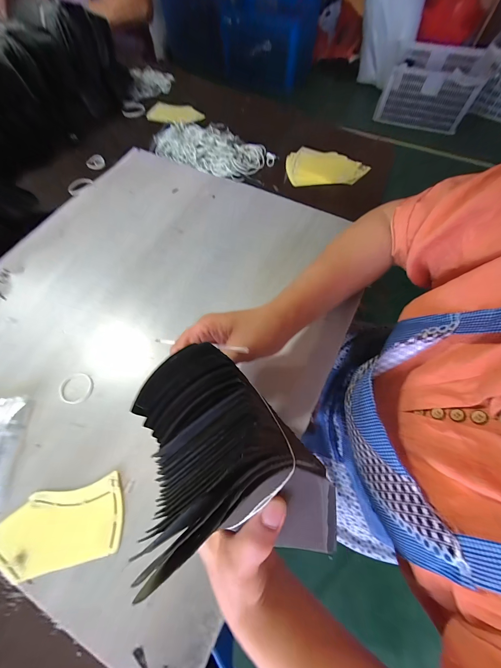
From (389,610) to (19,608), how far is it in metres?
1.059

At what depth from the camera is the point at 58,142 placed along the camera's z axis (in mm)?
590

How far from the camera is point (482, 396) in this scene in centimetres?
20.1

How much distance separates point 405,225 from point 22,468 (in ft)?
1.753

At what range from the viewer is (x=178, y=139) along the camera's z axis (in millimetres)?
567

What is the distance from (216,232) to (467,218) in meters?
0.346

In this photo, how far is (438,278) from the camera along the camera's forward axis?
28.8 cm

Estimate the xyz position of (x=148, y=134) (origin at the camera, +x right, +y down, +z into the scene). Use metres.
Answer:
(-0.278, -0.540, 0.670)

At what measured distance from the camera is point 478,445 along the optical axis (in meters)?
0.191

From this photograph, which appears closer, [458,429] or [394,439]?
[458,429]

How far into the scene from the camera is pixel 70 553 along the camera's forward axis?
257mm

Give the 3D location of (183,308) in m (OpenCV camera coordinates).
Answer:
(-0.105, -0.040, 0.385)

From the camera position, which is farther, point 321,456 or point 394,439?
point 321,456

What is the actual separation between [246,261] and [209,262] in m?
0.061

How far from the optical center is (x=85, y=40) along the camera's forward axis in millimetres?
557

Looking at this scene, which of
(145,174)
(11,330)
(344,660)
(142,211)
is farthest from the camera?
(145,174)

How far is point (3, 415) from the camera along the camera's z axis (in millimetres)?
310

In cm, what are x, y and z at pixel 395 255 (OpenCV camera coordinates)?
(18.9, -10.2, 32.2)

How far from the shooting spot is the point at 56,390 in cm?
32.9

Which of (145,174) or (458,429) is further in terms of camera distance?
(145,174)

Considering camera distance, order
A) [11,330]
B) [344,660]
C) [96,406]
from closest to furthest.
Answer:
[344,660], [96,406], [11,330]

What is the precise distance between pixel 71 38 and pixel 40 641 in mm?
1001

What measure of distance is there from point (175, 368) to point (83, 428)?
0.210 m
